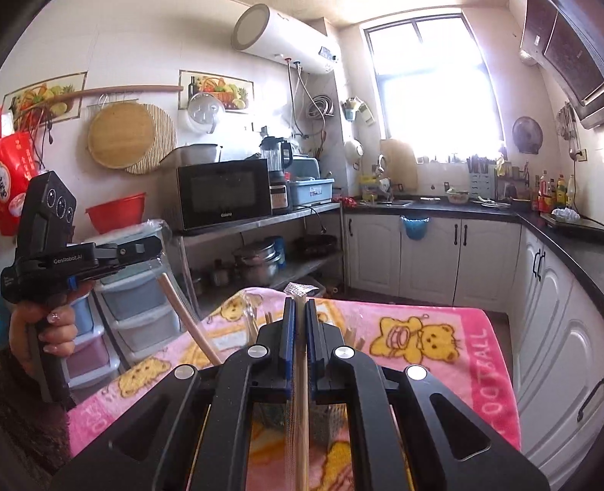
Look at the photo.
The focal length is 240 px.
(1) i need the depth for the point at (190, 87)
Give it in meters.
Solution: Roughly 1.062 m from the viewpoint.
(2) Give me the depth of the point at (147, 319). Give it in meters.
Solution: Roughly 0.746 m.
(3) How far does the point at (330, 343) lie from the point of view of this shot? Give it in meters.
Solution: Approximately 0.087 m.
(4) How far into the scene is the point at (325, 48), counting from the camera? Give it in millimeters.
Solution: It's 1370 mm away.
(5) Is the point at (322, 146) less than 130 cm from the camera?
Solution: No.
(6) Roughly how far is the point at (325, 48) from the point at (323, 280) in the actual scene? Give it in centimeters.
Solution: Just about 186.4 cm.
